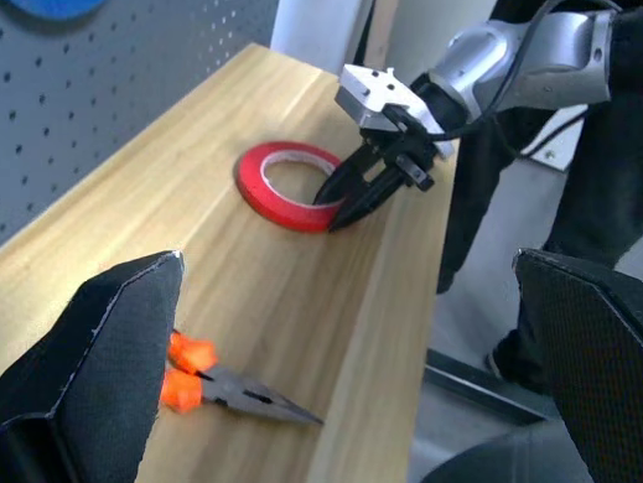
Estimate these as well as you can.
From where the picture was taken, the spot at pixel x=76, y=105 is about 326 millimeters away.
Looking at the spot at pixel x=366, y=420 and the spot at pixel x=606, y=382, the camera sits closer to the spot at pixel x=606, y=382.
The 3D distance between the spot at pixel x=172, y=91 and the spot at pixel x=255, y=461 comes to 343 millimeters.
